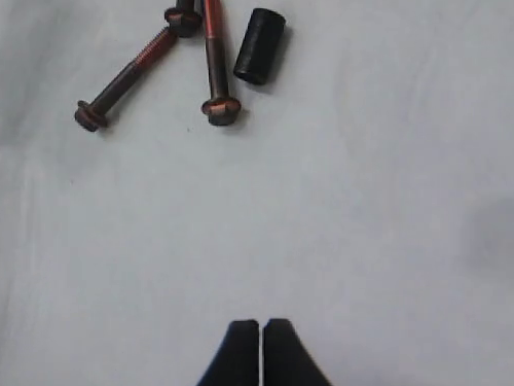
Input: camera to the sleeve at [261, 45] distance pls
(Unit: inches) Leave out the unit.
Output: 8.5
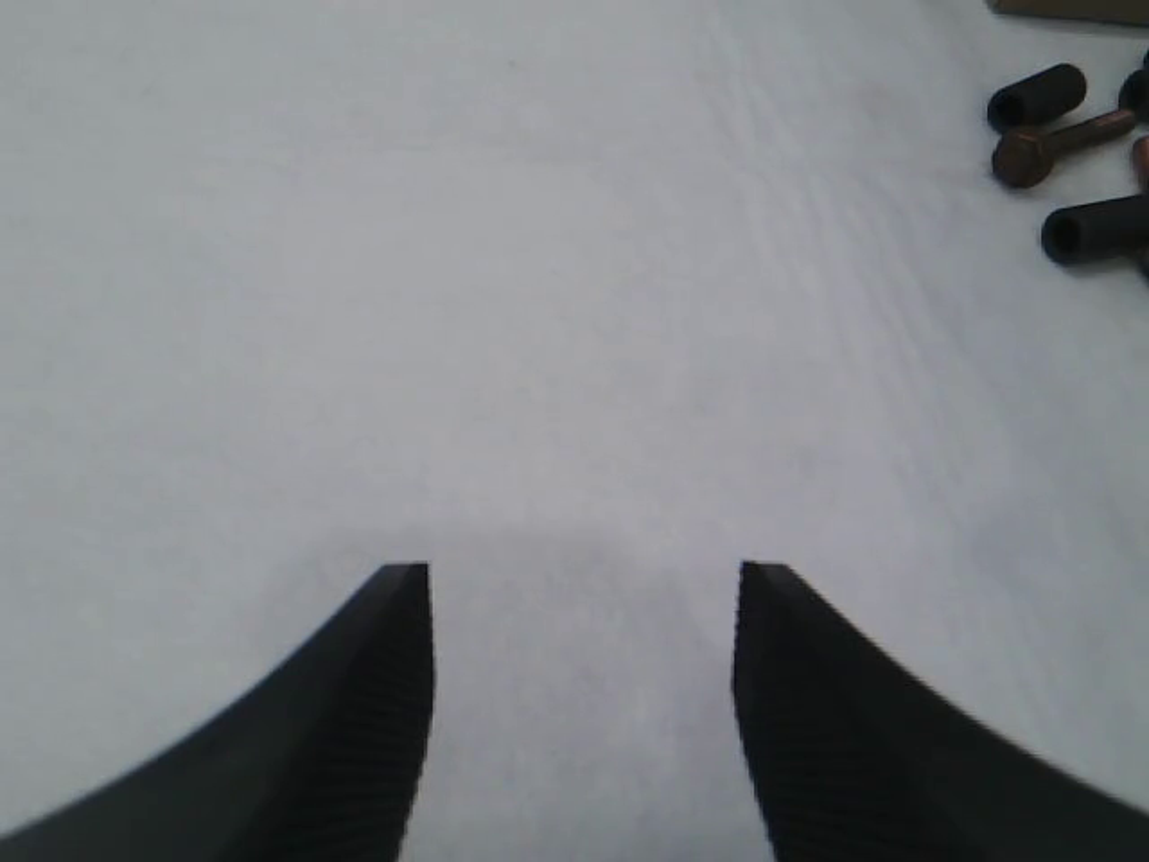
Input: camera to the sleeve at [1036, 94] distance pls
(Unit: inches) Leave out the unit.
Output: 12.4
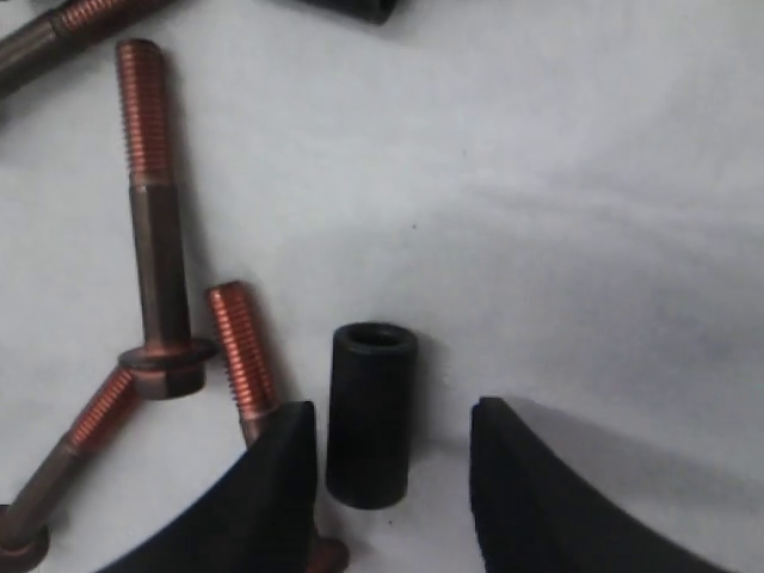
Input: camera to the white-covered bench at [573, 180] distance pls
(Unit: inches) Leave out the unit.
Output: 4.3
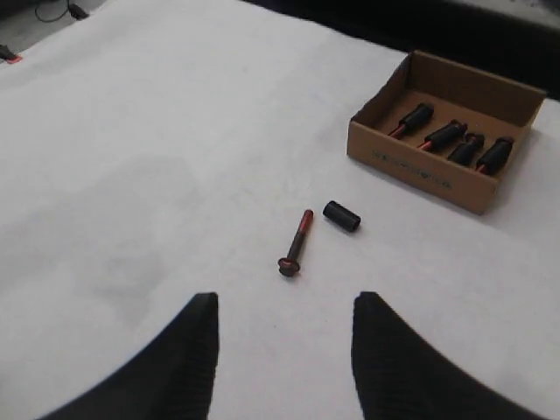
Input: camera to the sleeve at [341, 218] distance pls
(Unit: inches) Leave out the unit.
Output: 15.2
